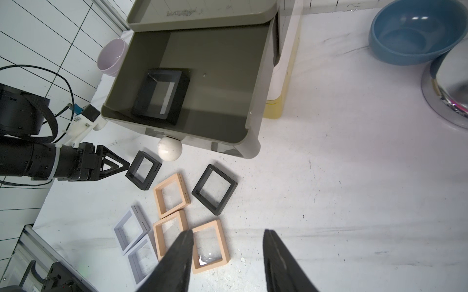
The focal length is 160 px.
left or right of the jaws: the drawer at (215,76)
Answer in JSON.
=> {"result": "left"}
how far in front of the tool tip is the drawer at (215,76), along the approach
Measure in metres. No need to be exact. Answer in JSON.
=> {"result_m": 0.18}
